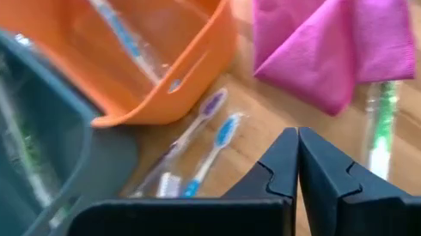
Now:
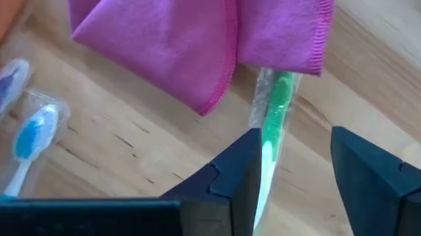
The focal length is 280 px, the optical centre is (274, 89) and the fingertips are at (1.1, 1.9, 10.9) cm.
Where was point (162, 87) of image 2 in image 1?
[307, 99]
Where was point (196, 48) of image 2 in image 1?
[330, 72]
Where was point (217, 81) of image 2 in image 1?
[343, 94]
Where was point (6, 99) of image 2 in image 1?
[214, 109]
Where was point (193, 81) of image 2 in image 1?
[329, 91]
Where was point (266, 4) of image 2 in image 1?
[372, 46]
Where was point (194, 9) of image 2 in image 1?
[329, 51]
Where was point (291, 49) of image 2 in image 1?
[392, 66]
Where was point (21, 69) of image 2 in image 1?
[224, 93]
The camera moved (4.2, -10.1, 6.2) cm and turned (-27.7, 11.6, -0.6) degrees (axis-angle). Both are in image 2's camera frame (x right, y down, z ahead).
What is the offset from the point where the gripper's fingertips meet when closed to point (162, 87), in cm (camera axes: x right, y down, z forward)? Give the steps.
Match in image 1: (307, 99)
Lens distortion: small
With the camera's turn undone = (307, 99) rotated by (27.7, -11.6, 0.6) degrees = (250, -46)
Shift in y = -46 - 87 = -133 px
Pixels from centre = -46 - 89 = -135 px
Depth = (focal length * move down - pixels from centre * move ahead) / shift = (280 * (-10.1) - (-135) * 6.2) / (-133) = (-2828 - (-837)) / (-133) = -1991 / (-133) = 15.0 cm
Right of the camera = (x - centre x) * depth / focal length = (162 - 274) * 15.0 / 280 = -6.0 cm
Down from the camera = (y - centre y) * depth / focal length = (87 - 89) * 15.0 / 280 = -0.1 cm
Offset = (right, down, depth) - fingertips = (-6.0, -0.1, 15.0) - (1.1, 1.9, 10.9) = (-7.1, -2.0, 4.1) cm
Would closing now pinch that exact spot? no
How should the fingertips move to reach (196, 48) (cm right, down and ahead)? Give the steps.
Match in image 1: (330, 72)
Lens distortion: small
With the camera's turn undone = (330, 72) rotated by (27.7, -11.6, 0.6) degrees = (277, -78)
Shift in y = -78 - 48 = -126 px
Pixels from centre = -78 - 89 = -167 px
Depth = (focal length * move down - pixels from centre * move ahead) / shift = (280 * (-10.1) - (-167) * 6.2) / (-126) = (-2828 - (-1035.4)) / (-126) = -1792.6 / (-126) = 14.2 cm
Right of the camera = (x - centre x) * depth / focal length = (196 - 274) * 14.2 / 280 = -4.0 cm
Down from the camera = (y - centre y) * depth / focal length = (48 - 89) * 14.2 / 280 = -2.1 cm
Offset = (right, down, depth) - fingertips = (-4.0, -2.1, 14.2) - (1.1, 1.9, 10.9) = (-5.1, -4.0, 3.3) cm
Would closing now pinch that exact spot? no
